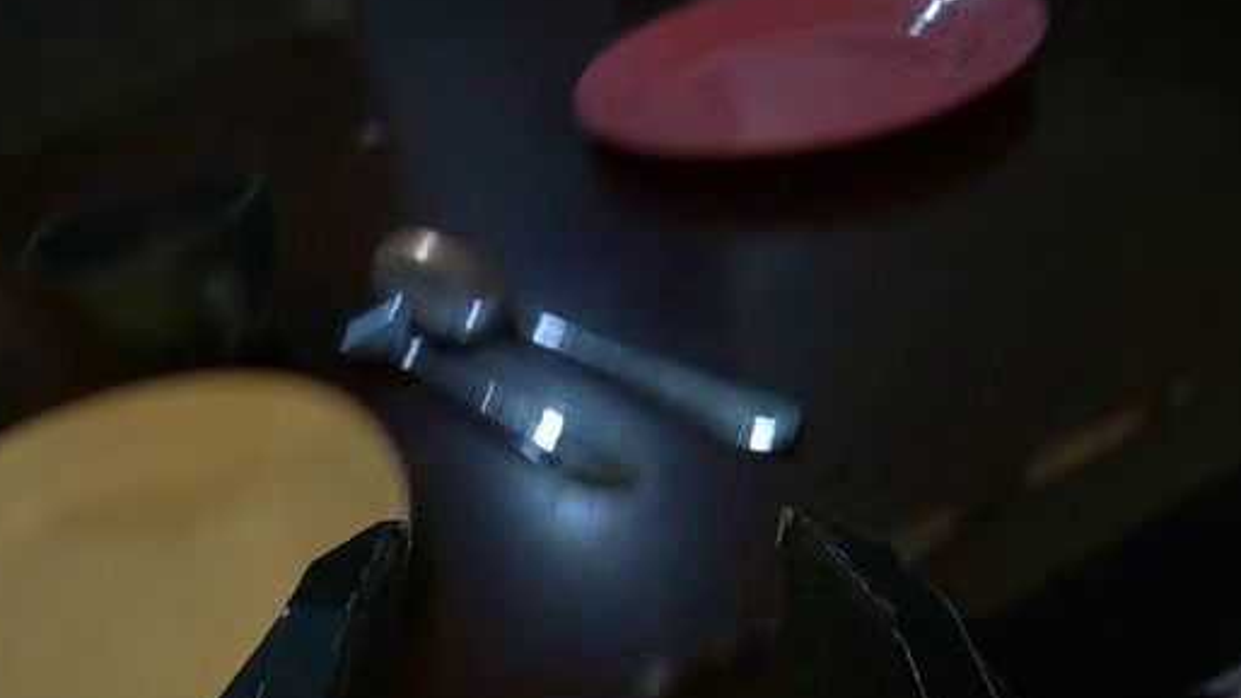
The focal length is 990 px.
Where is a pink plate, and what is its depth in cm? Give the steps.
Location: (834, 56)
Edge pixels: (576, 102), (1047, 19)
Size in the image = √((1047 − 576)² + (102 − 19)²) = 478 px
Physical size ≈ 20.8 cm
Distance = focal length × physical size ÷ size in the image = 990 × 20.8 ÷ 478 = 43.1 cm
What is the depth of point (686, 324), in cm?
33.0
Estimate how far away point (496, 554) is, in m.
0.272
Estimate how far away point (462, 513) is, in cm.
28.9
